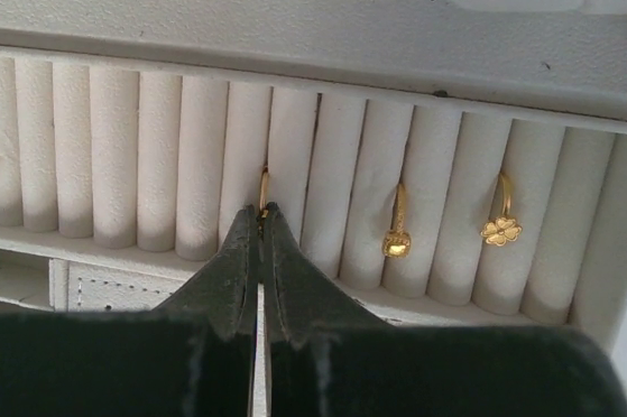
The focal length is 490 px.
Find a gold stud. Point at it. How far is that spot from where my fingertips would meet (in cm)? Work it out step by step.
Where the fingertips would meet: at (261, 218), depth ≈ 14.9 cm
Gold stud: at (396, 247), depth ≈ 13.5 cm
Ahead = object depth - fingertip depth = 13.5 - 14.9 = -1.4 cm
Right of the fingertips ≈ 3.8 cm
Down from the fingertips ≈ 0.6 cm
Total distance = sqrt(ahead^2 + right^2 + down^2) = sqrt((-1.4)^2 + 3.8^2 + 0.6^2) = 4.1 cm
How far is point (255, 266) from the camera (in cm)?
9.8
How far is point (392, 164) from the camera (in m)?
0.14
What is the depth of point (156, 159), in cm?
14.7
